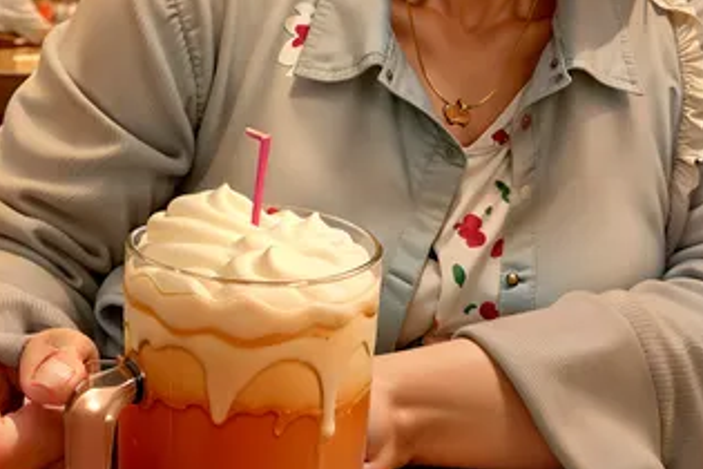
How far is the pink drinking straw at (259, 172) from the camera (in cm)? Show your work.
Opposite edges: (253, 129), (257, 226)
Real size ≈ 6.2 cm
Apparent size = √((257 - 253)² + (226 - 129)²) = 97 px
Focal length ≈ 1030 px
Distance = focal length × real size / apparent size = 1030 × 6.2 / 97 = 65.8 cm
